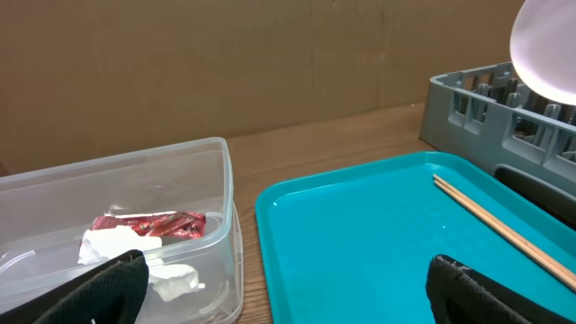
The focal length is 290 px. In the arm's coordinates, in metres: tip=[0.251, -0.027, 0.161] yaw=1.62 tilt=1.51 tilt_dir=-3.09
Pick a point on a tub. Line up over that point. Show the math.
Tub: pixel (180, 181)
Spot straight below the gripper: below the picture
Offset right in the picture ≈ -0.145 m
Offset up in the picture ≈ 0.238 m
Picture right, in the arm's axes = (cos(yaw), sin(yaw)) = (cos(1.62), sin(1.62)) = (-0.049, 0.999)
Picture up, in the arm's axes = (-sin(yaw), cos(yaw)) = (-0.999, -0.049)
Move = offset right × picture right + offset up × picture up = -0.145 × (-0.049, 0.999) + 0.238 × (-0.999, -0.049) = (-0.231, -0.157) m
Goal = tip + move = (0.251, -0.027) + (-0.231, -0.157) = (0.020, -0.184) m
Distance to move = √((-0.231)² + (-0.157)²) = 0.279 m
Lined up before moving (within 0.02 m)? 0.279 ≥ 0.02, so no
